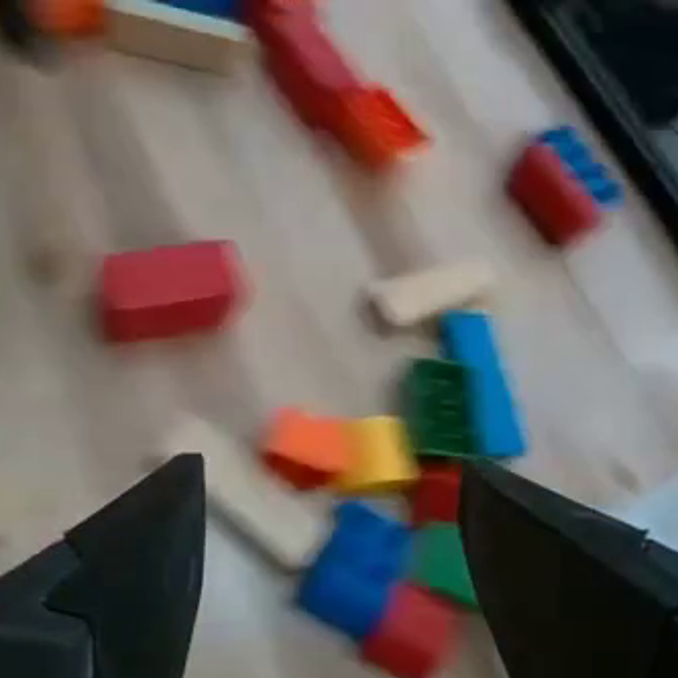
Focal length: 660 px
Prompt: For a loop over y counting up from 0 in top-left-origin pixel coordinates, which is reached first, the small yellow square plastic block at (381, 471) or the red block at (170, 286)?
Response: the red block

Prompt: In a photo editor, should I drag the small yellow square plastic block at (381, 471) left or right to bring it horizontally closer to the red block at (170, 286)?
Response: left

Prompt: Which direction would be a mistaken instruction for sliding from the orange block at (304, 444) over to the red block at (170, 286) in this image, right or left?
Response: right

